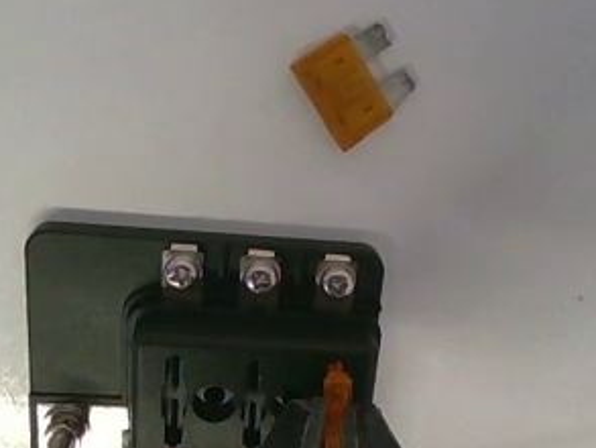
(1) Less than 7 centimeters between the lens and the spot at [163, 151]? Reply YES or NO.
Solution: NO
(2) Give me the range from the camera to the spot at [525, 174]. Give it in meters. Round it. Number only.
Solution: 0.16
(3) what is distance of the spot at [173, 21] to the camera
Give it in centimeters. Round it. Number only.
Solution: 15
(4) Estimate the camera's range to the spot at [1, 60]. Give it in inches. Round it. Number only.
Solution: 6
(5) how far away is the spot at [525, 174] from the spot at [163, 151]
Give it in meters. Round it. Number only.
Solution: 0.07
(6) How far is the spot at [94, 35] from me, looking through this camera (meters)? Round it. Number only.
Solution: 0.15
